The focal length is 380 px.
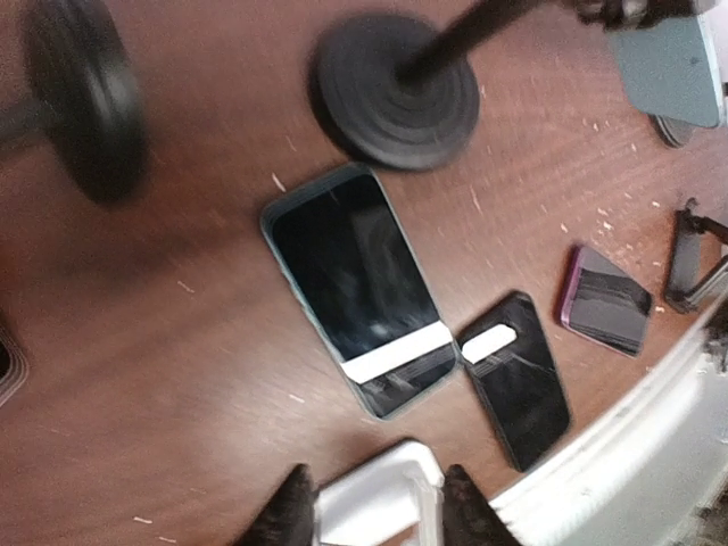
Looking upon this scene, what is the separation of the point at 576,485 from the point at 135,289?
1.381ft

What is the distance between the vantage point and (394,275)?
0.745 ft

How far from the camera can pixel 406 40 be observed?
204 mm

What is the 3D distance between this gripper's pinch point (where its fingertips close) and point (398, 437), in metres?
0.162

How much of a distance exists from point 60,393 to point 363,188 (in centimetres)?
22.0

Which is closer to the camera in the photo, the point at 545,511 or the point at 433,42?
the point at 433,42

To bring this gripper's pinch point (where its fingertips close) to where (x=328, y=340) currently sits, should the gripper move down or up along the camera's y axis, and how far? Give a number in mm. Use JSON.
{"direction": "up", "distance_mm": 21}

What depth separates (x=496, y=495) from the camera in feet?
0.937

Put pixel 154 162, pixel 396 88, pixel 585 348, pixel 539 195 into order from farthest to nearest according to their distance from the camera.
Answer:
pixel 585 348 > pixel 539 195 > pixel 396 88 > pixel 154 162

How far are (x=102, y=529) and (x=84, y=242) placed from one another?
192mm

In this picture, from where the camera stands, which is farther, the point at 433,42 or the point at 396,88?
the point at 396,88

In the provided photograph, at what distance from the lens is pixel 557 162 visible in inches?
10.78

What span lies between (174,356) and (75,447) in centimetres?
9.7

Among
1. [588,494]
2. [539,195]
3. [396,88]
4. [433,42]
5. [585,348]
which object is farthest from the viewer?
[588,494]

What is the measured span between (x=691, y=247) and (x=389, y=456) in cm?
42.7

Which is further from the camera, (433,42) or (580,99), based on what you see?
(580,99)

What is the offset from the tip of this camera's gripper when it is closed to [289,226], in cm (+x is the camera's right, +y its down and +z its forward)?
(-4.7, -8.4, 10.9)

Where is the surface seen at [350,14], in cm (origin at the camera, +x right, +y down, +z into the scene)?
(-1.5, -17.6, 20.7)

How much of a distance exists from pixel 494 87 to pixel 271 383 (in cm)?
25.4

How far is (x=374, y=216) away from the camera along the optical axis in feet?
0.715

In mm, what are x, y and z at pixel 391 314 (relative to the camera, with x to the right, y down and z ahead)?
(10, 18, 229)

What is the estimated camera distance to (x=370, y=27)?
0.196m

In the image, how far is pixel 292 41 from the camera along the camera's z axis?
19.7 cm

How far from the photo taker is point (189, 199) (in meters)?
0.189

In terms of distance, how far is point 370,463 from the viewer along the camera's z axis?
236 millimetres

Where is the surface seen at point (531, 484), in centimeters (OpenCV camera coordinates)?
(14.5, 18.3, 30.0)

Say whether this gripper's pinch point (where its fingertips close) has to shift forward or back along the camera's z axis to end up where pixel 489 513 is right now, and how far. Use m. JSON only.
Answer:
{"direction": "back", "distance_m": 0.023}
